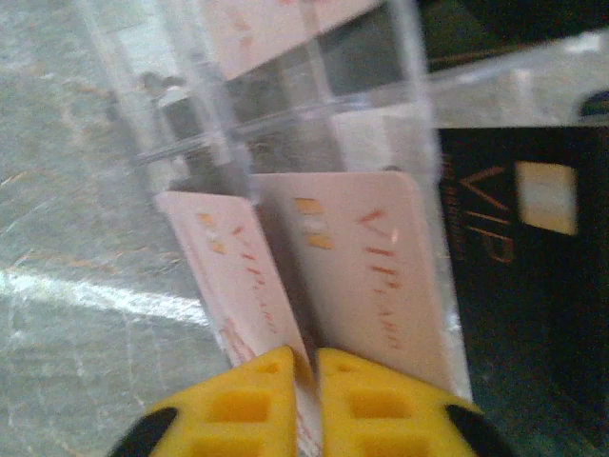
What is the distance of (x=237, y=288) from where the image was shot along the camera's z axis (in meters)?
0.10

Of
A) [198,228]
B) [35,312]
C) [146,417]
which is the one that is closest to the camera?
[146,417]

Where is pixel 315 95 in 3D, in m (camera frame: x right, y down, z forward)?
(0.002, -0.040, 0.115)

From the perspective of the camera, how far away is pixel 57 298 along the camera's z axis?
121mm

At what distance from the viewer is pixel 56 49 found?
101 mm

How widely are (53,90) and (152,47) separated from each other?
30mm

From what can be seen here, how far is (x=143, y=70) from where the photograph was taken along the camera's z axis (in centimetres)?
10.6

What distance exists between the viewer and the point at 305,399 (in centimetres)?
9.3

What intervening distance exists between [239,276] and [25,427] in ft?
0.36

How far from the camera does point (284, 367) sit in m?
0.08

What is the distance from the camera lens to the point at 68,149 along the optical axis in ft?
0.36

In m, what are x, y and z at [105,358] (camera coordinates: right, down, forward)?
(-0.072, 0.047, 0.130)

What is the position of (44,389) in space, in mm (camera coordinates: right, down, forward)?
(-93, 58, 130)

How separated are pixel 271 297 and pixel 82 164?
7.4 cm

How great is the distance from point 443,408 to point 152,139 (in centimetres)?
10.3

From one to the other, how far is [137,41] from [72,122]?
0.03 meters

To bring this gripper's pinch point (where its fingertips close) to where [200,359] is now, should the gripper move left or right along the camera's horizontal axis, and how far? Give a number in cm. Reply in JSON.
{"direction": "left", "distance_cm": 4.0}

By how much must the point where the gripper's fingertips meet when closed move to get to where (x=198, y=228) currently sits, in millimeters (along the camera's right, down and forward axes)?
(-30, -34, 7)

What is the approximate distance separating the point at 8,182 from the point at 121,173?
0.105 ft

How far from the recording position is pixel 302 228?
78mm

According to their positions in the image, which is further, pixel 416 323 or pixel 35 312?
pixel 35 312

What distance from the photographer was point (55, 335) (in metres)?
0.12

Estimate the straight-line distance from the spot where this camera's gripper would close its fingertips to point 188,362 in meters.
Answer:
0.06

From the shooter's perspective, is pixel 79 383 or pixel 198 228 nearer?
pixel 198 228

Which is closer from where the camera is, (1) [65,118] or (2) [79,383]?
(1) [65,118]

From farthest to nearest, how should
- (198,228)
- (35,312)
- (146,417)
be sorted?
(35,312) → (198,228) → (146,417)

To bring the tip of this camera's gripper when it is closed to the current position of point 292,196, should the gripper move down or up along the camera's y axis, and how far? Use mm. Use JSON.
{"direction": "up", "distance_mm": 41}
